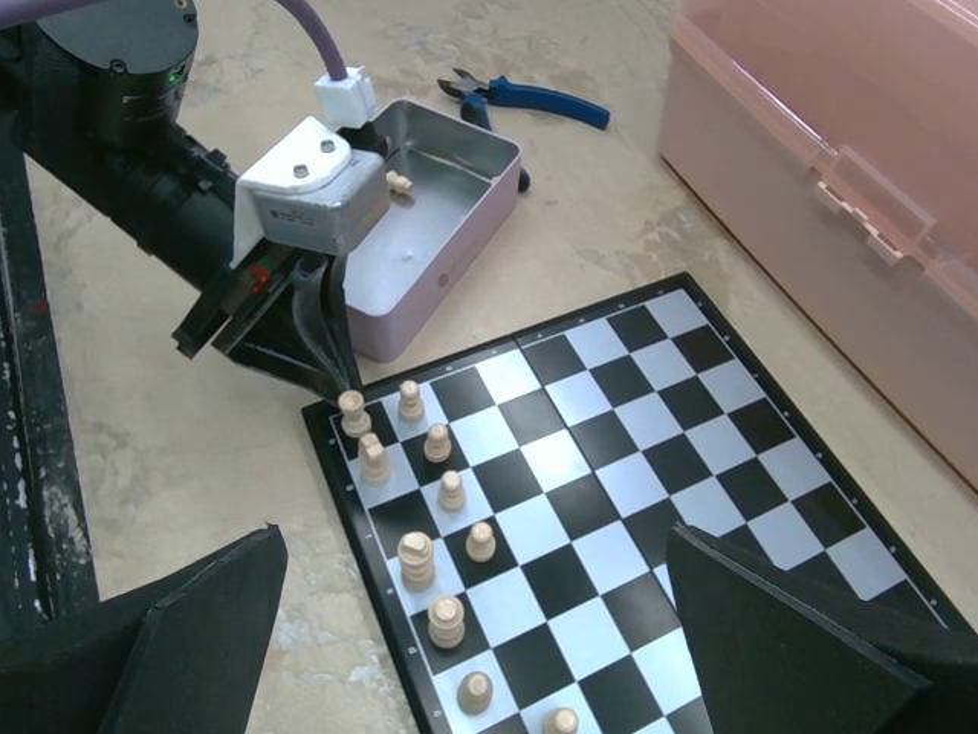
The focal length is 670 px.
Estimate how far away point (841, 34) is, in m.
0.372
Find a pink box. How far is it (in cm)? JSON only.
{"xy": [891, 130], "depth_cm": 36.4}
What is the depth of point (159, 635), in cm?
8.7
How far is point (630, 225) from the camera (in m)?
0.522
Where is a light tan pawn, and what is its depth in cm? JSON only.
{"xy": [445, 612], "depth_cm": 29.9}
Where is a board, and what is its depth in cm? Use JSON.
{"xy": [630, 431], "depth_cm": 40.4}
